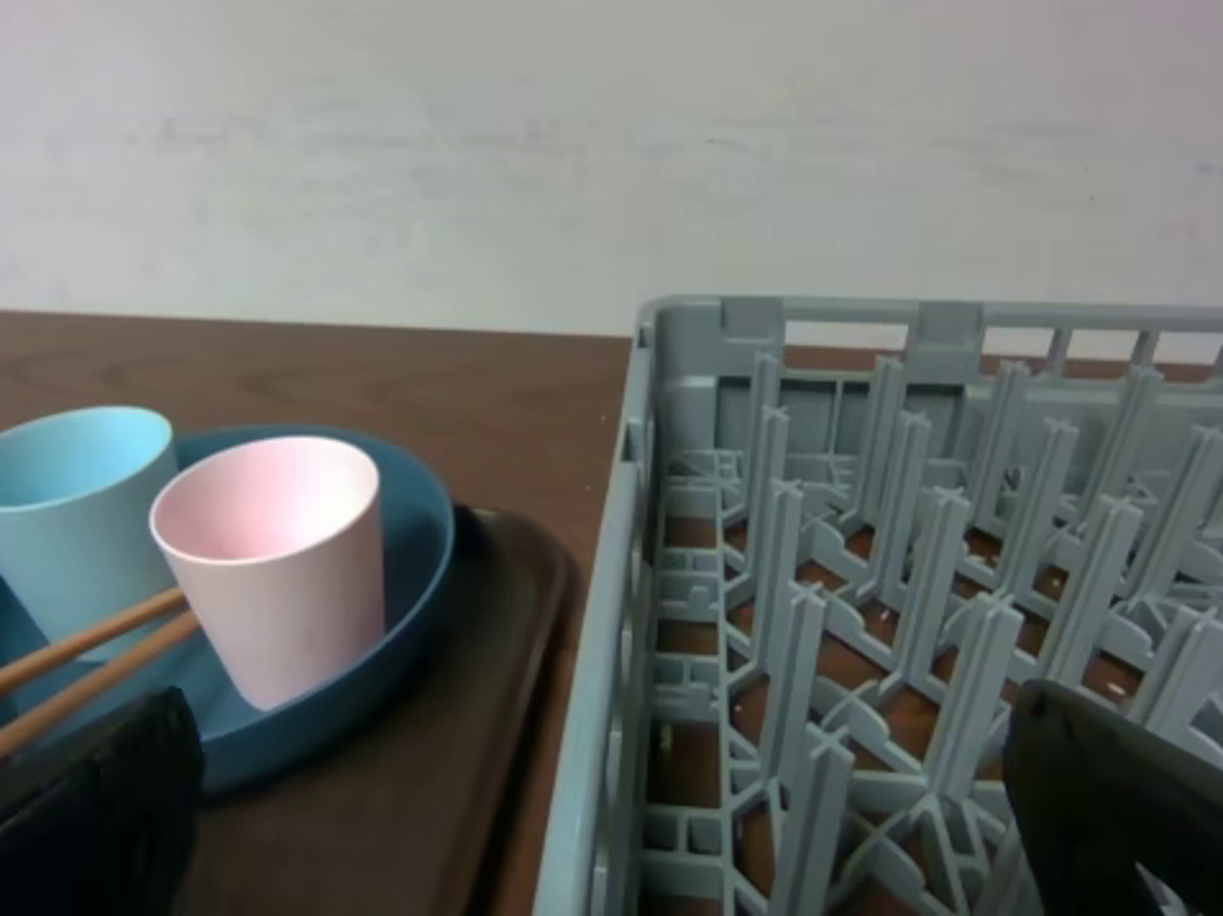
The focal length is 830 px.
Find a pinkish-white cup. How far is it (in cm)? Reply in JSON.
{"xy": [264, 520], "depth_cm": 31.5}
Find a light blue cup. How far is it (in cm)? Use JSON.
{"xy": [65, 566], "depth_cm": 29.2}
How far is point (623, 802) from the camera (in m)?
0.210
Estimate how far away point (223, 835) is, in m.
0.270
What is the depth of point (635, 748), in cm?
24.2
